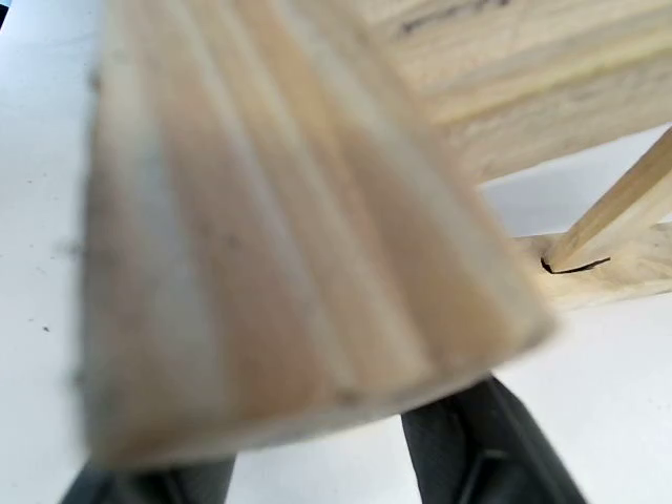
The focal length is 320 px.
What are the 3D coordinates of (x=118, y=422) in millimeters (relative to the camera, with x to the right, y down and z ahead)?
(-38, 26, 56)

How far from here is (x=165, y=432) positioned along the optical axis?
64 mm

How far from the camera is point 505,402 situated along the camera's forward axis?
6.1cm

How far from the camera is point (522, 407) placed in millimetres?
62

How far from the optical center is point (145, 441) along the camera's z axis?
6.1 cm

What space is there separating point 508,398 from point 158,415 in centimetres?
6.8

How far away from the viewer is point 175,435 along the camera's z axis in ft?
0.210

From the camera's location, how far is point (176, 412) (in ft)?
0.208

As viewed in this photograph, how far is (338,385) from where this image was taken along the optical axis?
66 mm

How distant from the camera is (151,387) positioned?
6.1 centimetres

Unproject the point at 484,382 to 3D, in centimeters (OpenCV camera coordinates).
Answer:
(3.1, 2.2, 6.5)

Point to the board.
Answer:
(285, 231)
